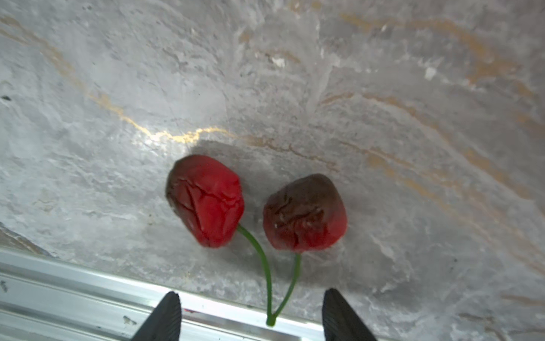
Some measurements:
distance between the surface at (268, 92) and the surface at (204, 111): 25 mm
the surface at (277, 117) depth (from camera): 92 mm
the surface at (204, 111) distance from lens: 93 mm
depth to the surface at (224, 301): 126 mm
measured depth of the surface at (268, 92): 89 mm
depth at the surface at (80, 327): 143 mm
